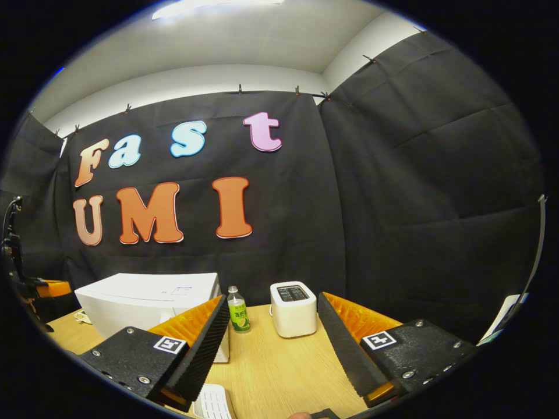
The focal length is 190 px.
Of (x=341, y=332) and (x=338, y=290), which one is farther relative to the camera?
(x=338, y=290)

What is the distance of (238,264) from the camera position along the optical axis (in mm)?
788

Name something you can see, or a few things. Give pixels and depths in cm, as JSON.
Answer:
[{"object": "microwave", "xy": [146, 299], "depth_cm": 29.6}, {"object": "white toaster", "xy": [293, 308], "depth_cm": 45.1}, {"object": "small green-labelled bottle", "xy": [237, 311], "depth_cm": 49.0}]

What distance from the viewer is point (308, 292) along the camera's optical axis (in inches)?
20.31

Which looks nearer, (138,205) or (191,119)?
(138,205)

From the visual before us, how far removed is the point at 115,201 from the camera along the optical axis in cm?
65.1

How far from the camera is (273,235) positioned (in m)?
0.842

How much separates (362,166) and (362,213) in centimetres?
26.0

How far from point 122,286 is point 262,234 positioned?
2.053ft

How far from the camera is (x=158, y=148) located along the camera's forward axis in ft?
2.447

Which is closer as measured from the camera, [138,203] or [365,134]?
[138,203]

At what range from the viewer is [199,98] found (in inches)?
32.95

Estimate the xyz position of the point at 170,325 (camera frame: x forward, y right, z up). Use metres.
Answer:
(0.082, -0.070, -0.086)

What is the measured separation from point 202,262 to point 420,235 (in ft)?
2.994

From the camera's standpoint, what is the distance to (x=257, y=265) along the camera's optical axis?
2.647 ft

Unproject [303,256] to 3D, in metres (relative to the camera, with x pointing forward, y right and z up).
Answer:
(0.852, 0.114, -0.252)

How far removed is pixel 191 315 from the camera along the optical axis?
4.07 inches

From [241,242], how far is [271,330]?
446 millimetres
